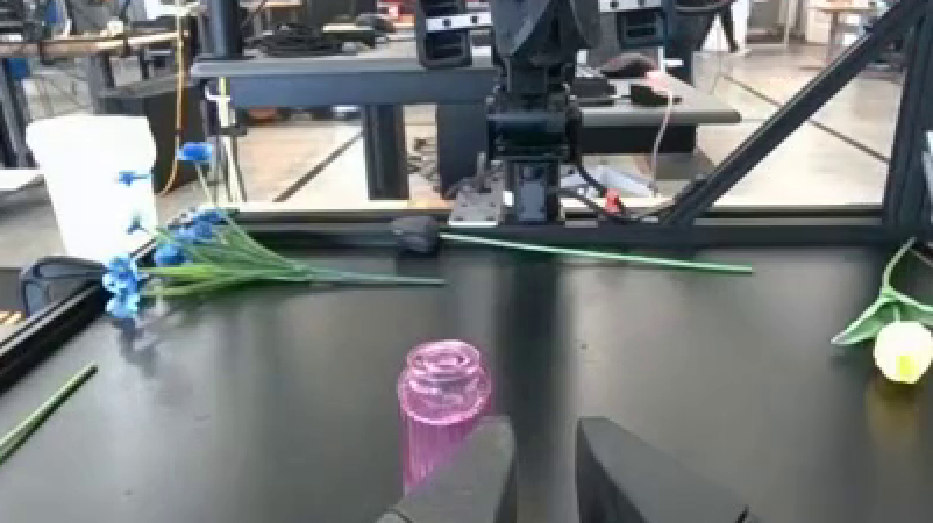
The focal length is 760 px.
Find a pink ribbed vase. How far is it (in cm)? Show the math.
Position in the image: (443, 387)
Opposite edges: (402, 416), (488, 412)
Size in pixels = sqrt((488 - 402)^2 + (416 - 412)^2) = 86 px
Actual size: about 4.4 cm
Depth = focal length * actual size / size in pixels = 760 * 4.4 / 86 = 38.9 cm
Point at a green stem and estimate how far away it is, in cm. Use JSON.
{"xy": [454, 238], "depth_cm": 74.5}
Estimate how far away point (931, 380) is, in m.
0.479
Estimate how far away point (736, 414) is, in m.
0.448
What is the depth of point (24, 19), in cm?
382.1
